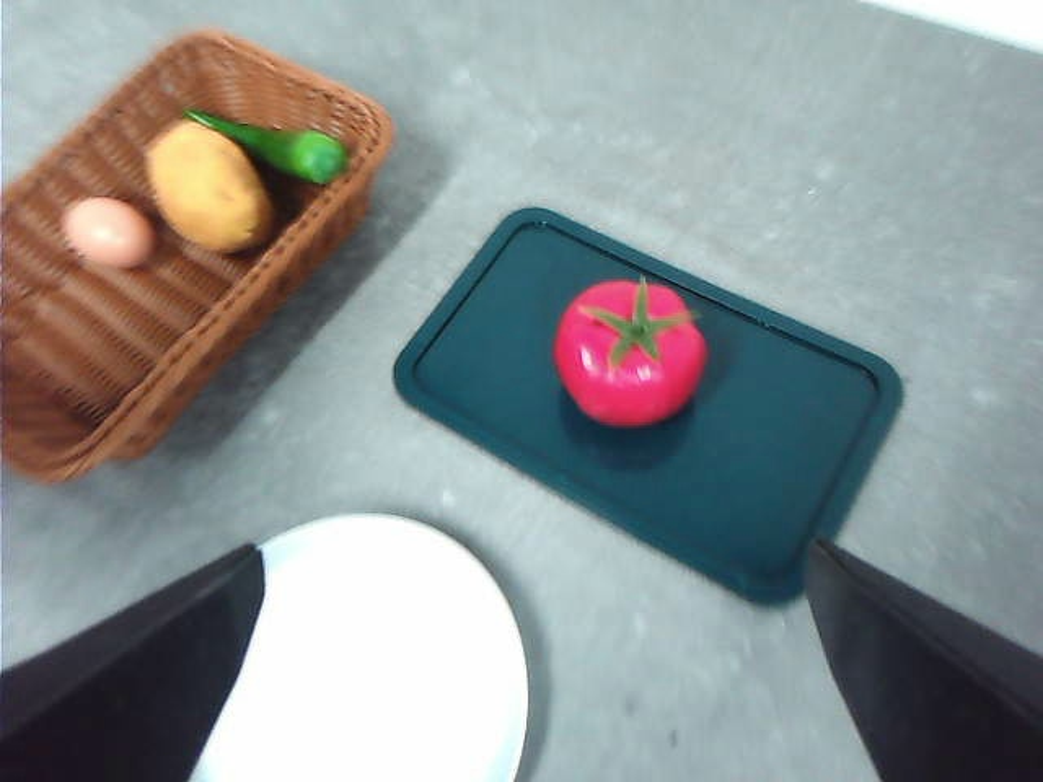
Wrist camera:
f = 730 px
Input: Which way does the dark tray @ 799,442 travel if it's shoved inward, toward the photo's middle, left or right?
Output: left
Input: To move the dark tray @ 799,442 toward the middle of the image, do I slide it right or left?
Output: left
